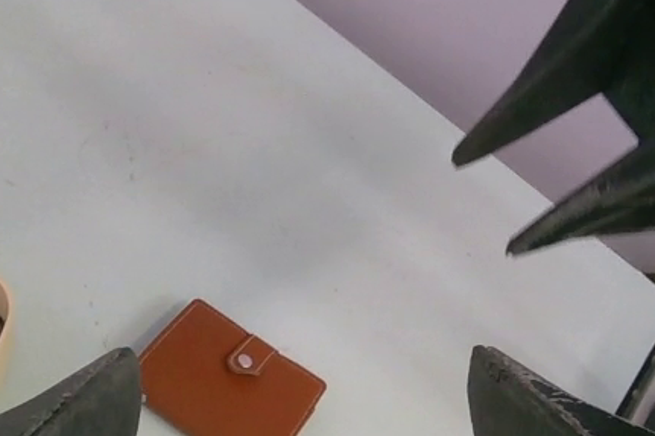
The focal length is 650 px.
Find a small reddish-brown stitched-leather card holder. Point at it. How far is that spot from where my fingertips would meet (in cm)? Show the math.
Where the fingertips would meet: at (303, 361), depth: about 14.9 cm
Small reddish-brown stitched-leather card holder: at (233, 394), depth: about 39.6 cm
Forward = object depth - fingertip depth = 39.6 - 14.9 = 24.7 cm
Right of the fingertips: about -4.5 cm
Down from the fingertips: about 4.9 cm
Straight-line distance = sqrt(forward^2 + right^2 + down^2) = sqrt(24.7^2 + (-4.5)^2 + 4.9^2) = 25.6 cm
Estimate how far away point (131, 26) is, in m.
0.64
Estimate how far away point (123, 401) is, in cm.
13.5
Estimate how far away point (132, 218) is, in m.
0.48
